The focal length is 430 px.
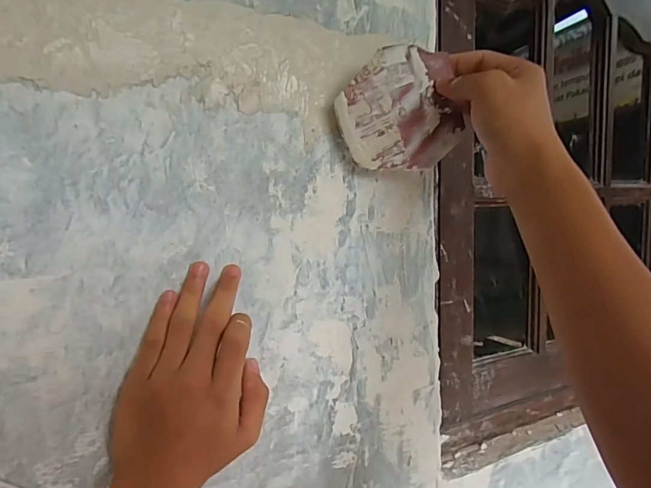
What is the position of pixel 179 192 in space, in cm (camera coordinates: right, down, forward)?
(-10.6, -3.7, 31.6)

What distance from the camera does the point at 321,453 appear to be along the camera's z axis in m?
0.38

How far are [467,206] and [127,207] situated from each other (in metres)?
0.35

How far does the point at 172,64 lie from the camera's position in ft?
1.01

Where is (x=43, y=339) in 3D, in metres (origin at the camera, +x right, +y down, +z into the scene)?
(-0.184, 0.063, 0.283)

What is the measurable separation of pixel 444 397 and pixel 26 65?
0.48 meters

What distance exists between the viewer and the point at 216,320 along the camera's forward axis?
301mm

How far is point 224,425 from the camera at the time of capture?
0.977ft

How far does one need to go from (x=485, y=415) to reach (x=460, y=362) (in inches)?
3.36

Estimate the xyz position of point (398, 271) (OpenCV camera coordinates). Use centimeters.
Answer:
(7.1, 2.7, 41.0)

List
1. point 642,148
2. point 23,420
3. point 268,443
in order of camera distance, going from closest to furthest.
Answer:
point 23,420 < point 268,443 < point 642,148

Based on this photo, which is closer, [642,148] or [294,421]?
[294,421]

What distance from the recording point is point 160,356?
0.30 m

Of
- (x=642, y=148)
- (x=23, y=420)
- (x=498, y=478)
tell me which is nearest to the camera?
(x=23, y=420)

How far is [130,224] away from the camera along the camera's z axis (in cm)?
30.3

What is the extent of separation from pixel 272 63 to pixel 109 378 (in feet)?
0.86

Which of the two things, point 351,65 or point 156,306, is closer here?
point 156,306

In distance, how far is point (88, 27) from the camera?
28.4cm

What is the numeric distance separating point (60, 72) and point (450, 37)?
0.37 m

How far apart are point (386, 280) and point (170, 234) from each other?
197mm

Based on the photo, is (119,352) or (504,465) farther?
(504,465)

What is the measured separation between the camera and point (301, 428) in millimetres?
372

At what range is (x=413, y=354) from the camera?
42.2cm
